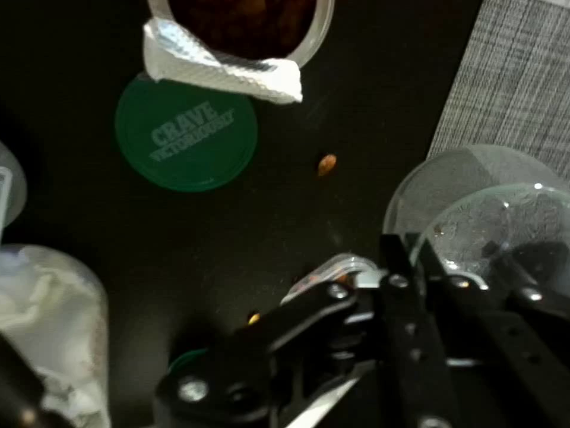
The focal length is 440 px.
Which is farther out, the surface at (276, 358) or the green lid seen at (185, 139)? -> the green lid seen at (185, 139)
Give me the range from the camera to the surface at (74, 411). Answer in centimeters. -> roughly 24.5 centimeters
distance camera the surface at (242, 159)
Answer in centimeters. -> roughly 30.6 centimeters
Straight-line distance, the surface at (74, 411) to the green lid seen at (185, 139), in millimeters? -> roughly 169 millimeters
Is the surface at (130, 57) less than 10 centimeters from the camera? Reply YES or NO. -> NO
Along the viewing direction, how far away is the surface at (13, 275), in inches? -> roughly 10.6 inches
